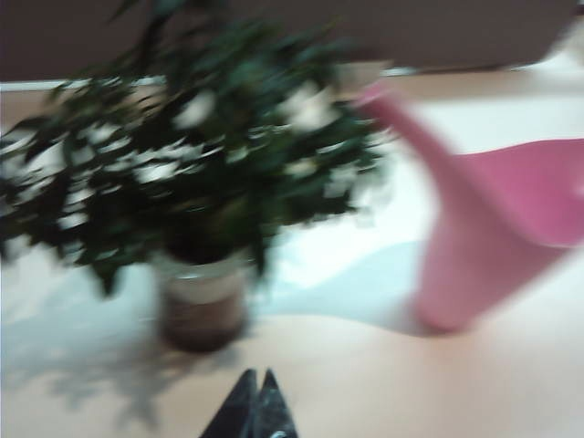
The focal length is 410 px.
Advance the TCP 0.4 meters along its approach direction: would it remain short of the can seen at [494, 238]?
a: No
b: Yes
a: No
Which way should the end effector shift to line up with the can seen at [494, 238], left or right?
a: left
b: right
b: right
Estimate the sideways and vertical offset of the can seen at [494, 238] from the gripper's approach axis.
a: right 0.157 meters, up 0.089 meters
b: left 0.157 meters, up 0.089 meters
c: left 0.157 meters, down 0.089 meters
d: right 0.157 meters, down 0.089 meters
d: right 0.157 meters, down 0.089 meters
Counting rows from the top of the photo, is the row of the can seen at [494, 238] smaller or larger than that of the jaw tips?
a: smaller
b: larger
a: smaller
